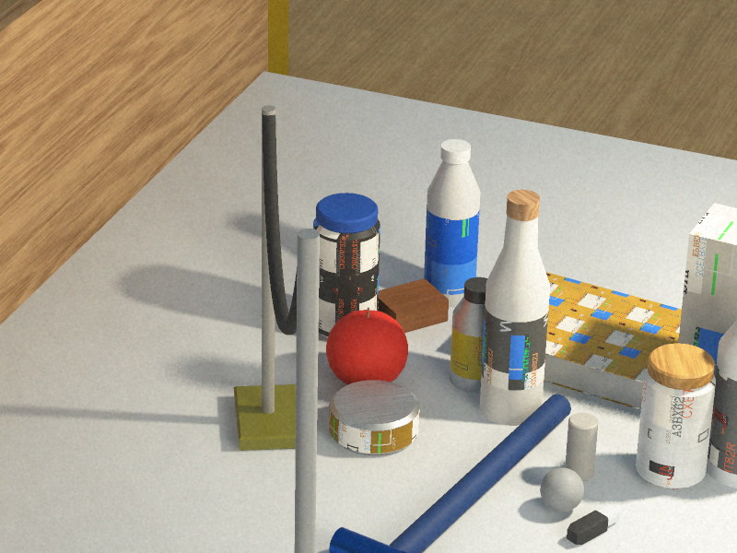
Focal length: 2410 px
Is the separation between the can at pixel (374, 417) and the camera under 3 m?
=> yes
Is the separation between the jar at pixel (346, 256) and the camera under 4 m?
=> yes
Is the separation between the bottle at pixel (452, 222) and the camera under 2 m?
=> no
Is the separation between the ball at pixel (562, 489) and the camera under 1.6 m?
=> no
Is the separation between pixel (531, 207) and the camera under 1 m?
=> no
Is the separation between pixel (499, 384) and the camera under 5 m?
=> yes
